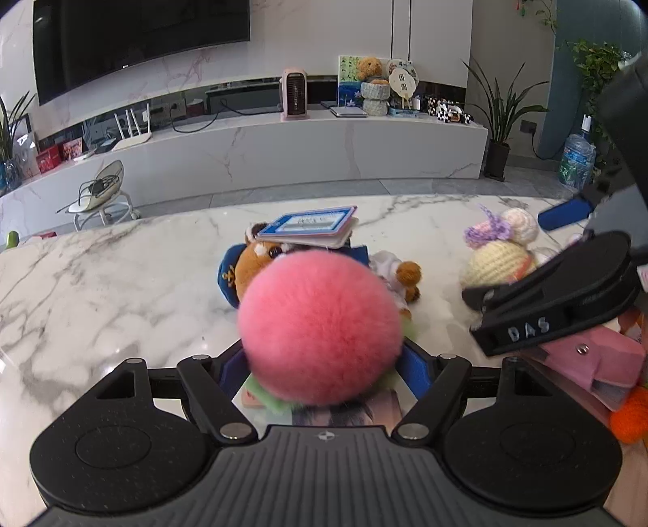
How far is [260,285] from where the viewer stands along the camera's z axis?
0.121 m

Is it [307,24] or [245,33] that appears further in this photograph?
[307,24]

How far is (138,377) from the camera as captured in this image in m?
0.075

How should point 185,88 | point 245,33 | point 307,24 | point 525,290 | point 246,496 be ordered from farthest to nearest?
1. point 185,88
2. point 307,24
3. point 245,33
4. point 525,290
5. point 246,496

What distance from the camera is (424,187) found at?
4.417ft

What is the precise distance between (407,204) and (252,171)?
1.055m

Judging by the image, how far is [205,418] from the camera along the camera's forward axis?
0.213ft

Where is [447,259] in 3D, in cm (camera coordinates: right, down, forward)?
(11.5, -1.2, 27.2)

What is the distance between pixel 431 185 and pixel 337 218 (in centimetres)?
134.6

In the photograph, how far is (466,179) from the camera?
57.15 inches

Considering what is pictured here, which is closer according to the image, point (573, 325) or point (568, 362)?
point (573, 325)

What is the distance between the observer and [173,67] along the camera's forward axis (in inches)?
41.97

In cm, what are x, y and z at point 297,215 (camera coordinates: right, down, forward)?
(-2.0, -3.9, 20.4)

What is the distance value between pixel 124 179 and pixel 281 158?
0.744 metres

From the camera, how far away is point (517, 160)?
1.712 meters

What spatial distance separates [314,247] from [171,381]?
0.119 meters

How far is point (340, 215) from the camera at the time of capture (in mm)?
184

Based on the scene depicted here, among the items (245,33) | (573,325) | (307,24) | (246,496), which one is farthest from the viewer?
(307,24)

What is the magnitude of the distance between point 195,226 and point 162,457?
1.009 ft

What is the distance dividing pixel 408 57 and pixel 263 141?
2.891ft

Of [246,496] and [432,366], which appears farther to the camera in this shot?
[432,366]

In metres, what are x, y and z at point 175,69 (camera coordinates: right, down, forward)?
(-0.717, -0.963, 1.071)

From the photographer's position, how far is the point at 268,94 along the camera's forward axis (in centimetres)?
127.7
